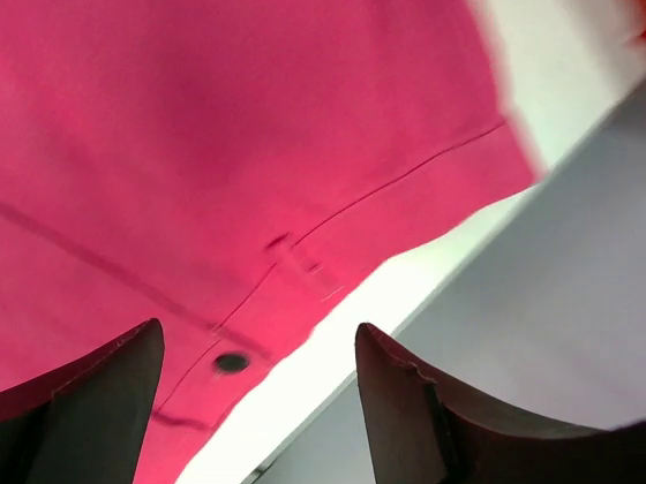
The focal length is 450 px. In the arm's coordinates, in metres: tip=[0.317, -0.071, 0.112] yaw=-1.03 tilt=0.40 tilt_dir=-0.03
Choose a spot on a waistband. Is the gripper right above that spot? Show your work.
Waistband: at (367, 229)
Going straight down, the gripper lands at: (221, 214)
Offset right in the image: about 0.081 m
Offset up in the image: about -0.016 m
Image right, in the arm's axes = (cos(yaw), sin(yaw)) = (cos(-1.03), sin(-1.03)) = (0.515, -0.857)
Image up, in the arm's axes = (-sin(yaw), cos(yaw)) = (0.857, 0.515)
Move = offset right * image right + offset up * image up = 0.081 * (0.515, -0.857) + (-0.016) * (0.857, 0.515) = (0.028, -0.078) m
Goal = tip + move = (0.317, -0.071) + (0.028, -0.078) = (0.345, -0.149) m
Length of the move = sqrt(0.028^2 + (-0.078)^2) = 0.083 m
Lined up (within 0.02 m)? 0.083 >= 0.02, so no
